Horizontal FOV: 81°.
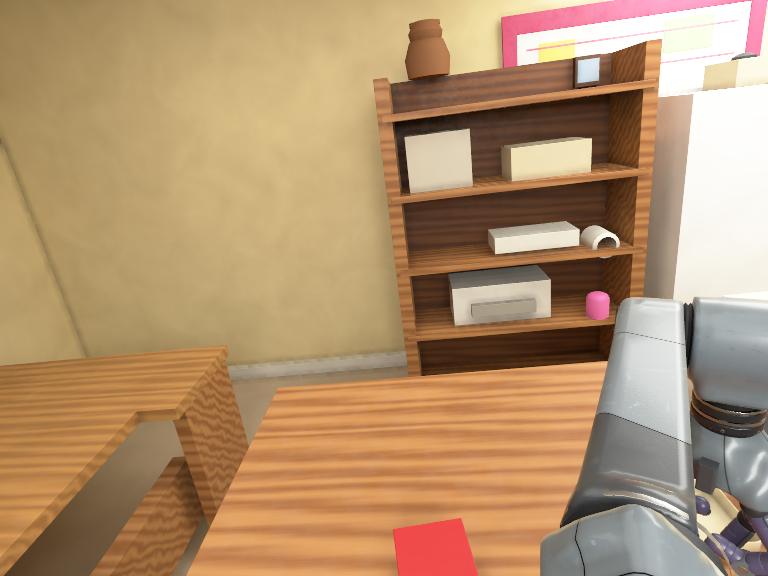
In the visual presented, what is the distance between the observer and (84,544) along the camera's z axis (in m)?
2.084

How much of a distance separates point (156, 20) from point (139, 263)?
5.017ft

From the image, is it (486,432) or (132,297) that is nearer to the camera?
(486,432)

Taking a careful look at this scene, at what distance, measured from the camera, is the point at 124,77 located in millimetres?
2729

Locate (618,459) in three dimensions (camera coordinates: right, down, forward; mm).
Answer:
(132, 97, 254)

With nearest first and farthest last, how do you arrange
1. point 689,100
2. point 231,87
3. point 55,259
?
point 689,100, point 231,87, point 55,259

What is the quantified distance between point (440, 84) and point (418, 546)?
233.6cm

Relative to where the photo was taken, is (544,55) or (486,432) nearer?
(486,432)

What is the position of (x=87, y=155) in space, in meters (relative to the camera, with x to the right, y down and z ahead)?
(-1.911, -0.854, 2.902)

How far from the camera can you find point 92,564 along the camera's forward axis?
1.974 metres

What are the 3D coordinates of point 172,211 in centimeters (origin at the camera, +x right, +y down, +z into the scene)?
(-141.0, -51.0, 300.2)

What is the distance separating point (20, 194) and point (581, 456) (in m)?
3.630

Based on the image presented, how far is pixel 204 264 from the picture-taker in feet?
10.240

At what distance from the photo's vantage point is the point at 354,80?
105.17 inches

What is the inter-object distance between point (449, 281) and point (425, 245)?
0.886 ft

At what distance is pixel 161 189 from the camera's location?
2.955 metres

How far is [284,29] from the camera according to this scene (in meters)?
2.597

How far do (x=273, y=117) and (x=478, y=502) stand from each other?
2.527m

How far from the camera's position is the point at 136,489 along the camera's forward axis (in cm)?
238.7

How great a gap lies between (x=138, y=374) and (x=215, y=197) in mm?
1405

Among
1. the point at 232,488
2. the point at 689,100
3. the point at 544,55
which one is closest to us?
the point at 232,488

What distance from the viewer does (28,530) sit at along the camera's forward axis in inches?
46.61

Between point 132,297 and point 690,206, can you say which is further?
point 132,297
